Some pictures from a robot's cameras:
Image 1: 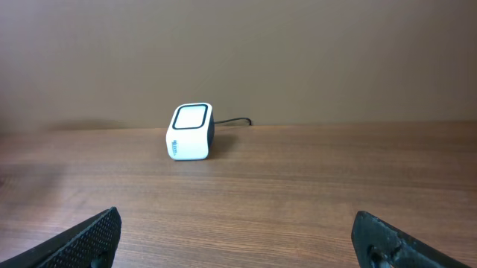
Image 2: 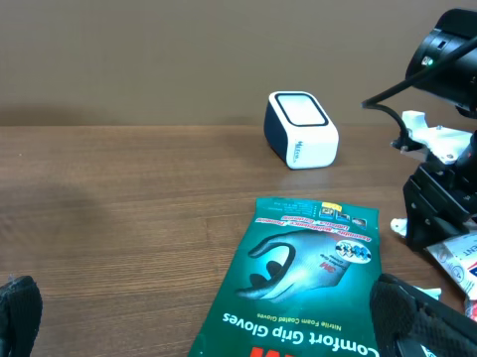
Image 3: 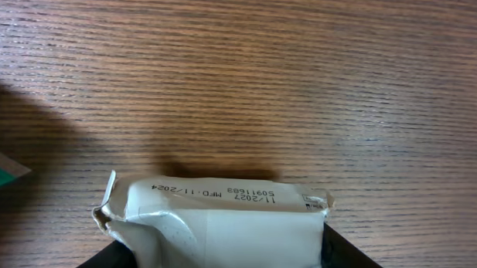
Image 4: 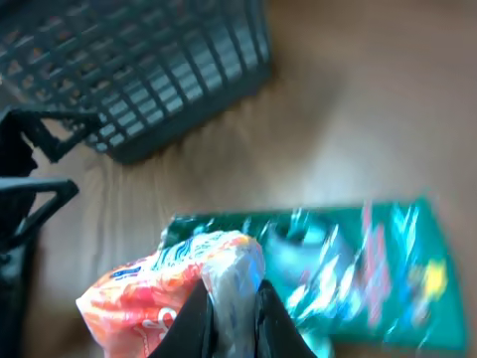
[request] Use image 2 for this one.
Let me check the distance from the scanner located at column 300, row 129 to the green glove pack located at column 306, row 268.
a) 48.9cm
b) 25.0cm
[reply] b)
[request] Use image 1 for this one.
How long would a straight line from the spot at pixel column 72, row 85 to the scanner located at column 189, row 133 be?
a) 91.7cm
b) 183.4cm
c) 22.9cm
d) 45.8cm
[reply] d)
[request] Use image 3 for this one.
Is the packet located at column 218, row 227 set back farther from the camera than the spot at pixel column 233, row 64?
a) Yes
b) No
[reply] b)
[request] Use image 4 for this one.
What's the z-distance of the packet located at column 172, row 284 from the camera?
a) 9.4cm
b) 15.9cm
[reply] a)
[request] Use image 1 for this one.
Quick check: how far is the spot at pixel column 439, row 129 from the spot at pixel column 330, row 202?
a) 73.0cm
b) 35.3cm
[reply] b)
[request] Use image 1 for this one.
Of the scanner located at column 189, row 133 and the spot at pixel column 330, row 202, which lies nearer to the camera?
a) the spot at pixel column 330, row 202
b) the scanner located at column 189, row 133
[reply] a)
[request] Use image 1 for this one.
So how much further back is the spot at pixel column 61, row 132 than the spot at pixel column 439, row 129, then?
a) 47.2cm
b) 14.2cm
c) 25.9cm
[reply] c)
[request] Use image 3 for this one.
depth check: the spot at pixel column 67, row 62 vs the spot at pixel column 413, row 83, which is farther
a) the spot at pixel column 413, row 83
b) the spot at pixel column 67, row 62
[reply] a)
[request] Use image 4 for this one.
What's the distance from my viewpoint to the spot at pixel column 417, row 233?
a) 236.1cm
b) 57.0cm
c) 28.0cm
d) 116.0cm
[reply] c)
